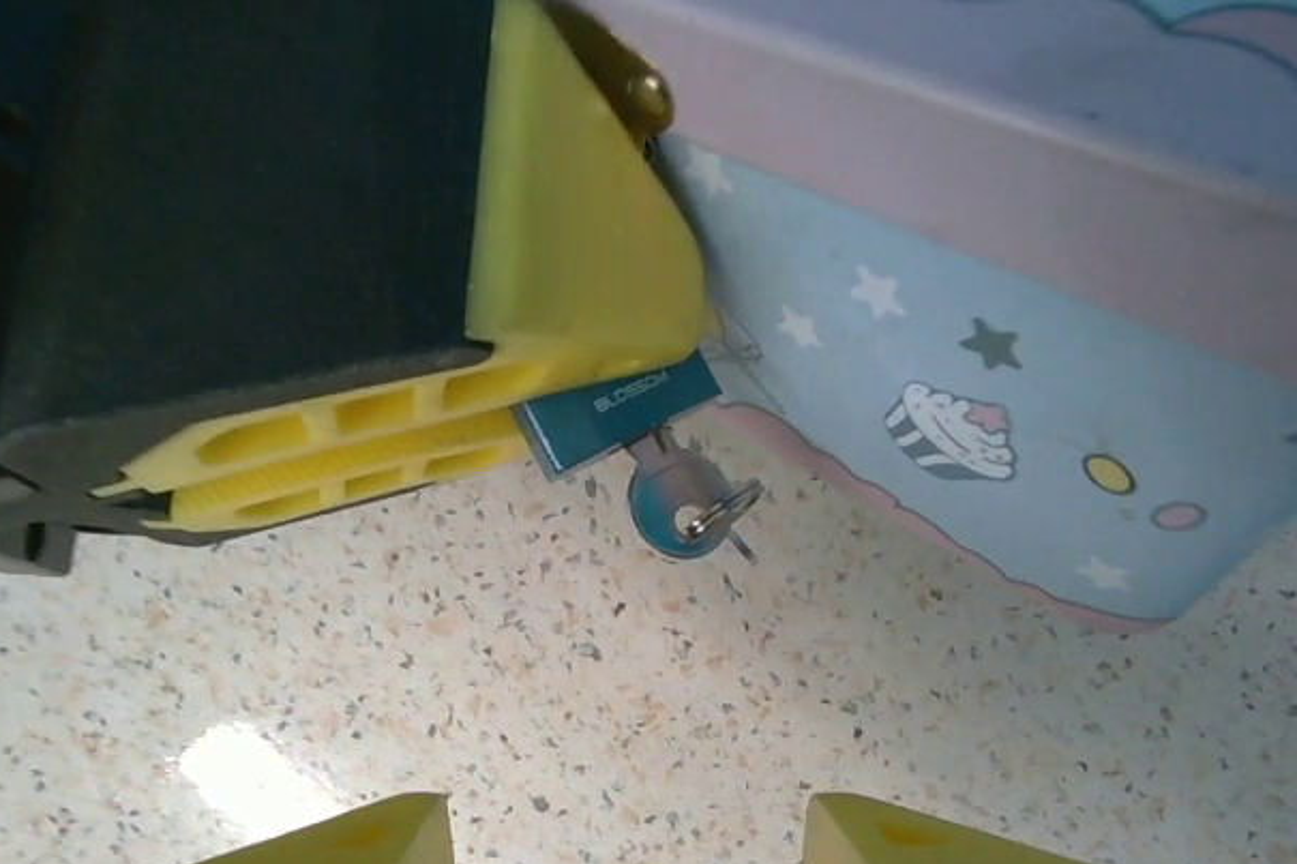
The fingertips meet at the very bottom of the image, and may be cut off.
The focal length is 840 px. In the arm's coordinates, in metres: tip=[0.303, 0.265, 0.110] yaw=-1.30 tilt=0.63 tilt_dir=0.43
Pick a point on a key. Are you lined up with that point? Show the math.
Key: pixel (689, 509)
Where the gripper would land, going straight down: (674, 744)
Gap right in the picture ~ 0.008 m
Gap up in the picture ~ 0.038 m
Picture right, in the arm's axes = (cos(yaw), sin(yaw)) = (cos(-1.30), sin(-1.30)) = (0.267, -0.964)
Picture up, in the arm's axes = (-sin(yaw), cos(yaw)) = (0.964, 0.267)
Move = gap right * picture right + gap up * picture up = 0.008 * (0.267, -0.964) + 0.038 * (0.964, 0.267) = (0.039, 0.002) m
Target = tip + move = (0.303, 0.265) + (0.039, 0.002) = (0.342, 0.267) m
Length of the move = sqrt(0.039**2 + 0.002**2) = 0.039 m
Lined up (within 0.02 m)? 0.039 >= 0.02, so no
